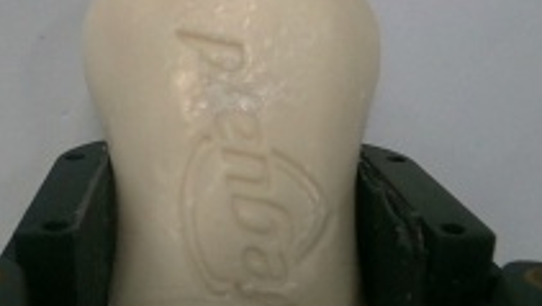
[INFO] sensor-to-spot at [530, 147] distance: 5 inches
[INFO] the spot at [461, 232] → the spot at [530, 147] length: 2 inches
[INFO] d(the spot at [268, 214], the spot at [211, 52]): 1 inch
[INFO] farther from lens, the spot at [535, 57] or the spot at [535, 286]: The spot at [535, 57]
